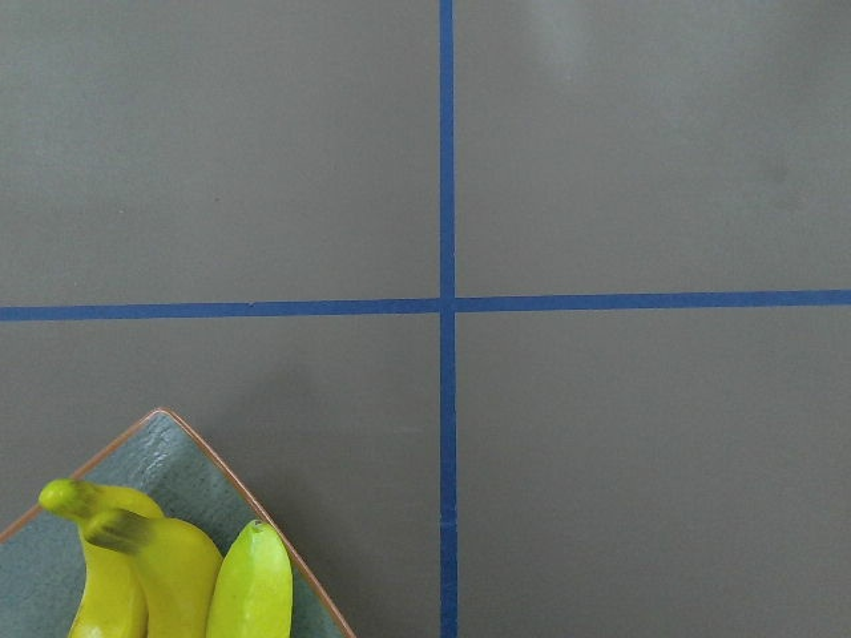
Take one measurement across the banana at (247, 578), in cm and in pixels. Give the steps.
Real size: about 3.6 cm
Opposite edges: (217, 578), (291, 578)
Apparent size = 291 - 217 = 74 px
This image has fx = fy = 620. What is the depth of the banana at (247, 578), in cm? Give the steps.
Depth = focal length * real size / apparent size = 620 * 3.6 / 74 = 30.2 cm
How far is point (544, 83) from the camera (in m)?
0.449
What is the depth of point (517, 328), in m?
0.402
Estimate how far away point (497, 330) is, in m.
0.403
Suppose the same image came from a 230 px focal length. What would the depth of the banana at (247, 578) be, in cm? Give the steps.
Depth = focal length * real size / apparent size = 230 * 3.6 / 74 = 11.2 cm
